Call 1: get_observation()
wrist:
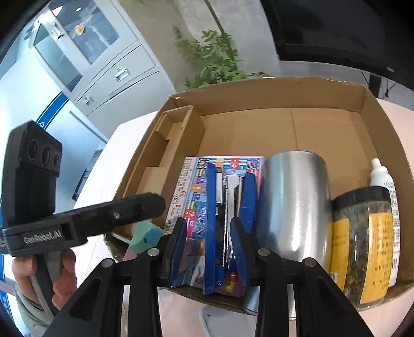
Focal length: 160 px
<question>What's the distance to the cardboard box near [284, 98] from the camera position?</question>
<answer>24 cm</answer>
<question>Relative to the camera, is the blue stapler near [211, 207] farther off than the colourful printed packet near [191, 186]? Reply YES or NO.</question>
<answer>NO</answer>
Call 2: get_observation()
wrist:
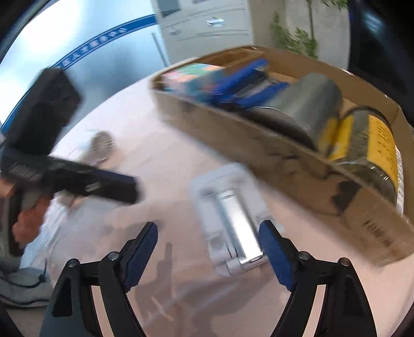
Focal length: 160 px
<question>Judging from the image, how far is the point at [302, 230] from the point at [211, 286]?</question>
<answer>10 cm</answer>
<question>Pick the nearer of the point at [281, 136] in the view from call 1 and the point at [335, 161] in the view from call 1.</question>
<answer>the point at [335, 161] in the view from call 1</answer>
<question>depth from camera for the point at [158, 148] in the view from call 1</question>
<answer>30 cm</answer>
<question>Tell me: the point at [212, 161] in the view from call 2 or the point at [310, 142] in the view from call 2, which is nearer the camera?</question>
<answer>the point at [310, 142] in the view from call 2</answer>
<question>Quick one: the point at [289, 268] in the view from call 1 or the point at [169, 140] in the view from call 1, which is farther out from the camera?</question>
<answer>the point at [169, 140] in the view from call 1</answer>
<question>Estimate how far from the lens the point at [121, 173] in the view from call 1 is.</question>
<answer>37 cm</answer>
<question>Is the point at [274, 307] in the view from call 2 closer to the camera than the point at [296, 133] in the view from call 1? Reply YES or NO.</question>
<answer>YES</answer>
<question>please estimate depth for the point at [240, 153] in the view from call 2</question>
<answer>17 cm</answer>
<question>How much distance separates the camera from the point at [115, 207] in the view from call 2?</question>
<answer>20 cm</answer>
